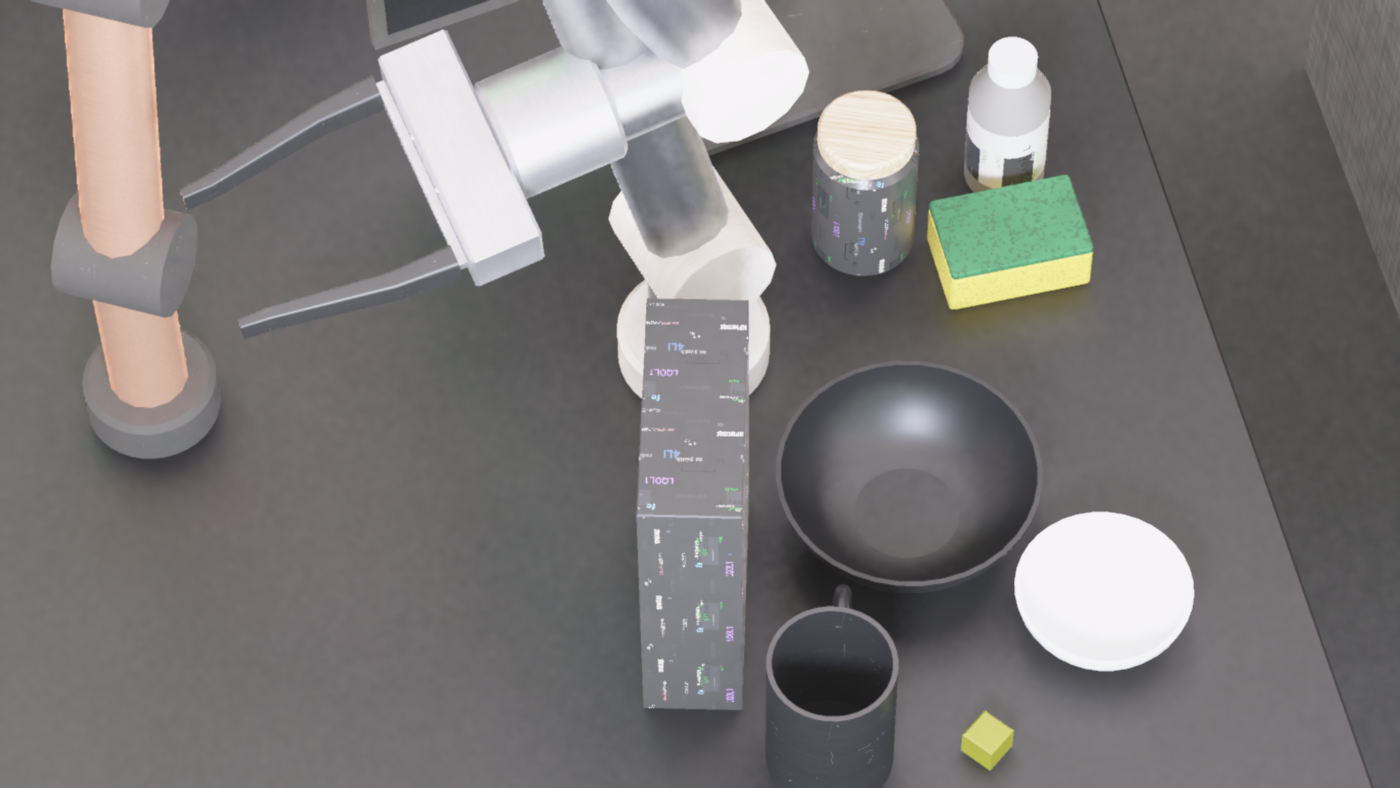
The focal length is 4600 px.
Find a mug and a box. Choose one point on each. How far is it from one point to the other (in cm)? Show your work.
Mug: pixel (831, 699), depth ≈ 273.1 cm
Box: pixel (694, 502), depth ≈ 255.7 cm
Difference across the image ≈ 14.6 cm
Depth difference = 273.1 − 255.7 = 17.4 cm
Straight-line distance = √(difference across the image² + depth difference²) = √(14.6² + 17.4²) = 22.7 cm
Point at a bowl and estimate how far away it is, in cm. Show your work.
Pixel: (909, 476)
Opposite edges: (776, 477), (1041, 477)
Apparent span = 1041 − 776 = 265 px
Real span ≈ 16.0 cm
Distance = focal length × real span / apparent span = 4600 × 16.0 / 265 = 277.7 cm
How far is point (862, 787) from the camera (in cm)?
268.1
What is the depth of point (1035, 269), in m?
2.872
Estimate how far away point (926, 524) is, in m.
2.798
